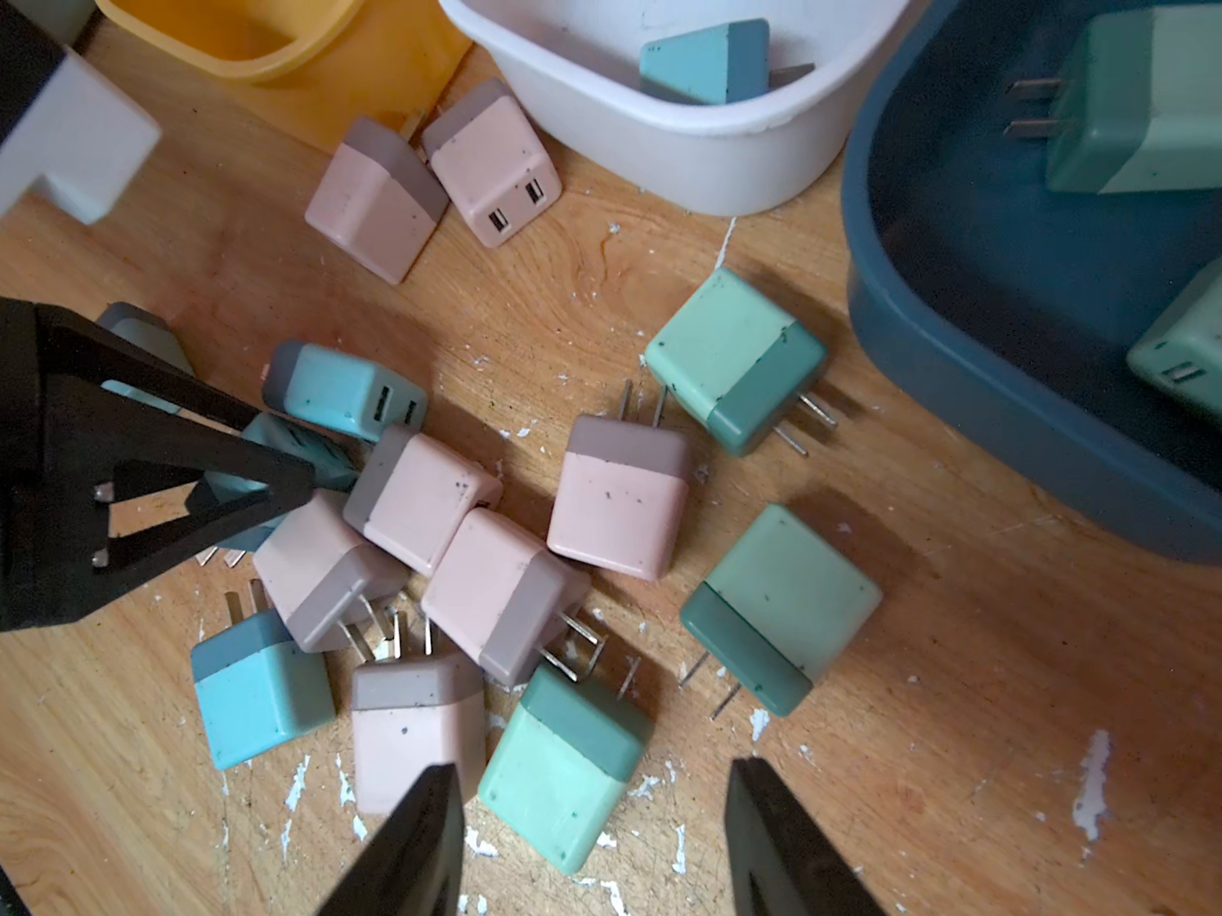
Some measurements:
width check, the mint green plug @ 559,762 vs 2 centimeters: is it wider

yes

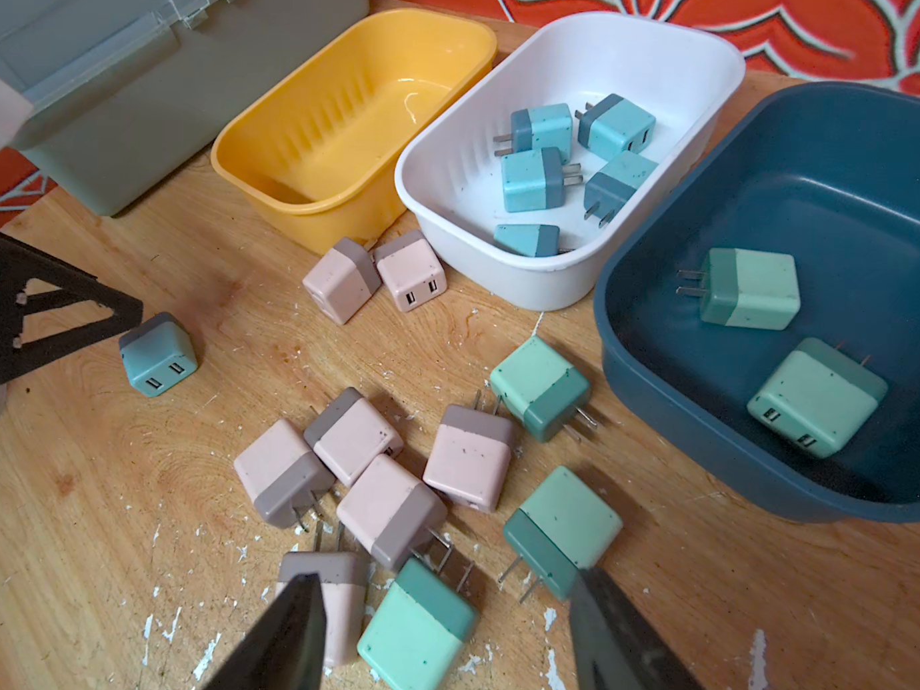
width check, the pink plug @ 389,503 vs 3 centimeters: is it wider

yes

